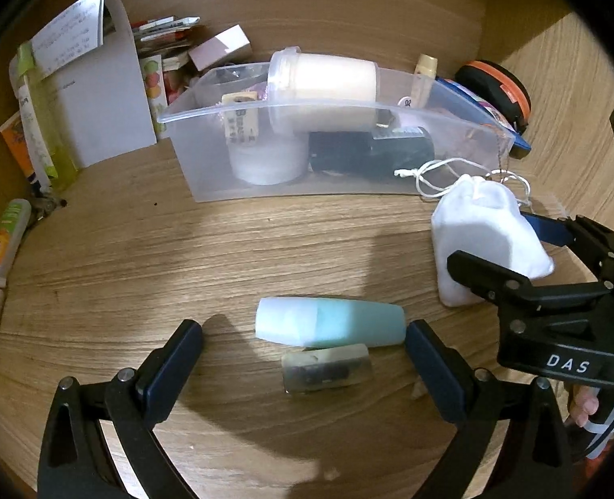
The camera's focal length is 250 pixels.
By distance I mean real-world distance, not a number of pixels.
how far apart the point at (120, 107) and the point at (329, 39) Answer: Around 30.5 centimetres
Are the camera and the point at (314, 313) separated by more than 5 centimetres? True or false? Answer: True
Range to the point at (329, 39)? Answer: Around 27.6 centimetres
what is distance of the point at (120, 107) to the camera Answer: Around 18.6 centimetres
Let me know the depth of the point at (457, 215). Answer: Around 13.2 centimetres
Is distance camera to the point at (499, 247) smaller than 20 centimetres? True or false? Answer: True
